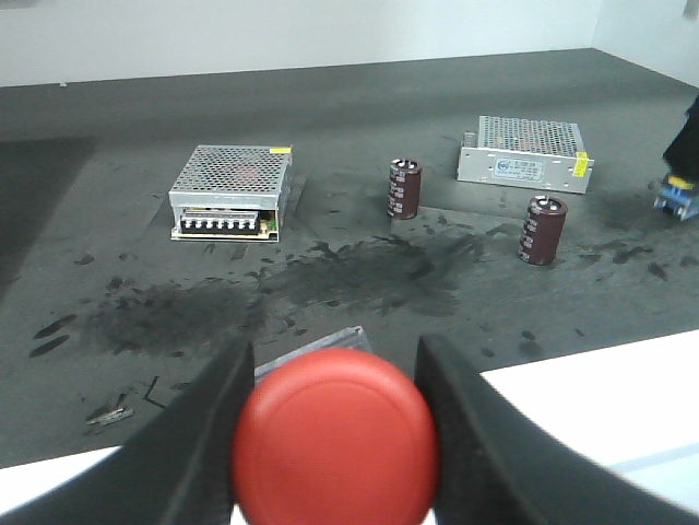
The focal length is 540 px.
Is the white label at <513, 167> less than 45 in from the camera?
Yes.
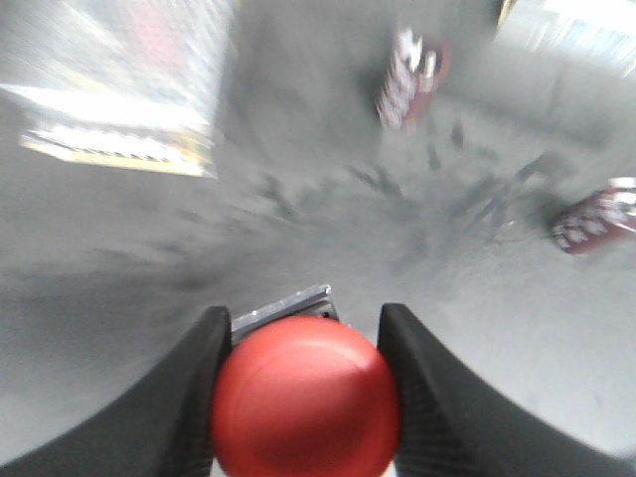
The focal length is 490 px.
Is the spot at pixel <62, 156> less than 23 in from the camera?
Yes.
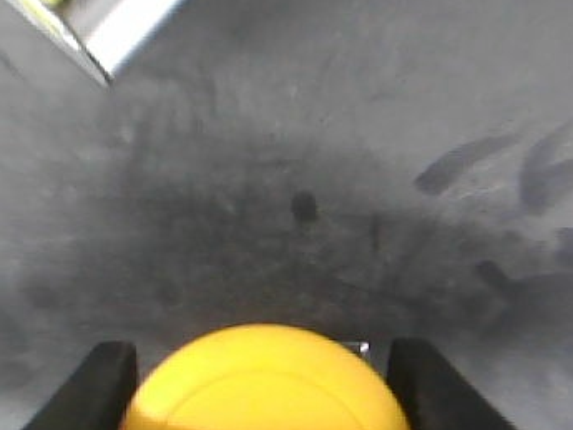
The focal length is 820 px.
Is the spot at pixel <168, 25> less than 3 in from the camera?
No.
